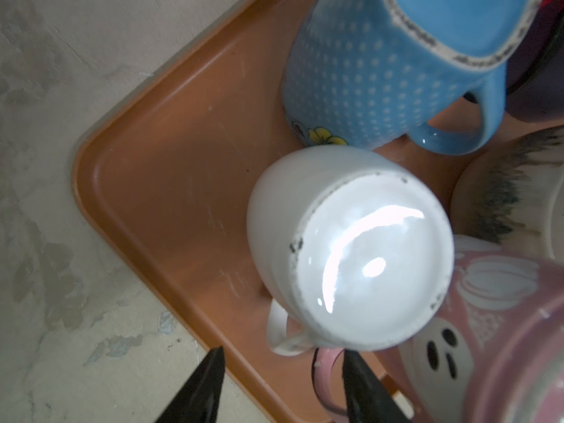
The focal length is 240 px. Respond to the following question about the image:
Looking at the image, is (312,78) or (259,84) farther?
(259,84)

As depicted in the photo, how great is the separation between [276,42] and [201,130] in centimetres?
7.6

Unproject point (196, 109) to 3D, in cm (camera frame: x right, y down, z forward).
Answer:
(-5.7, -6.4, 15.7)

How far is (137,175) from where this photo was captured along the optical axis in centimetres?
15.8

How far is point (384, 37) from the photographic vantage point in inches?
2.77

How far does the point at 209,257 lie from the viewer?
169mm

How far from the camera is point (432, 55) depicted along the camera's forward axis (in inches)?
2.67

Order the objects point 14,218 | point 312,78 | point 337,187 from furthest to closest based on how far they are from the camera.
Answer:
point 14,218
point 312,78
point 337,187

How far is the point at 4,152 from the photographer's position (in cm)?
15.2

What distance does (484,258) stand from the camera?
97 millimetres

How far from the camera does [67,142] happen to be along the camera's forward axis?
155 mm

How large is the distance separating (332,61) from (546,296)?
0.10 meters

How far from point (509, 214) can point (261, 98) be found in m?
0.16

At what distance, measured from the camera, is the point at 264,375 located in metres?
0.18

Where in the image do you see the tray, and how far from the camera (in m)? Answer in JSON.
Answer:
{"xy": [163, 153], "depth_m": 0.158}

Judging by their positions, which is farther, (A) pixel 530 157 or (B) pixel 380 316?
(A) pixel 530 157

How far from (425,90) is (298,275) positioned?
2.83 inches

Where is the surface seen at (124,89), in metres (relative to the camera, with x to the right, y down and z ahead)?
(-0.104, -0.076, 0.155)
